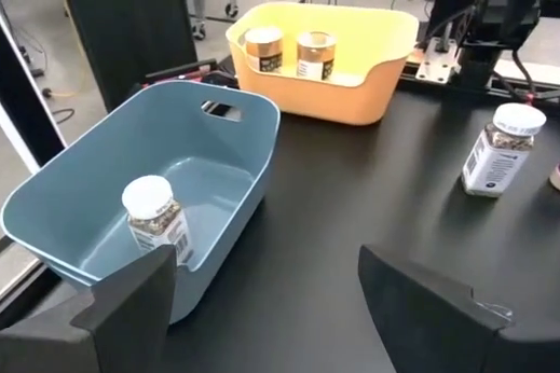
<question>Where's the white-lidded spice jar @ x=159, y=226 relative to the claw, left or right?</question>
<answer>left</answer>
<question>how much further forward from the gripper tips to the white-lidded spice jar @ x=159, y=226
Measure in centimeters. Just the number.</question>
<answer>20.1</answer>
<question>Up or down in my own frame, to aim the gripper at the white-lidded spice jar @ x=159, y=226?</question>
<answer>down</answer>
